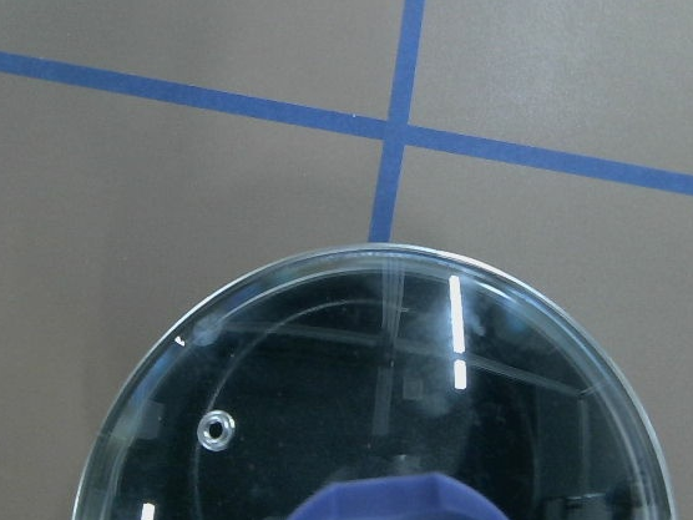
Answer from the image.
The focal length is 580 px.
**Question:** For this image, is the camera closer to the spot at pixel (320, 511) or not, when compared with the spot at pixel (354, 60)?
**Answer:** yes

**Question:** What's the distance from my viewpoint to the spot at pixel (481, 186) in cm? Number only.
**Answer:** 27.5

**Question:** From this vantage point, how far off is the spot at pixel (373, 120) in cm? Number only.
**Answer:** 27.8

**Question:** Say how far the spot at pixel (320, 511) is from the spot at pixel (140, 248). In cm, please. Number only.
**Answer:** 16.7

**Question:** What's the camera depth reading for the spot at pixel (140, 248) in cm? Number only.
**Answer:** 26.6

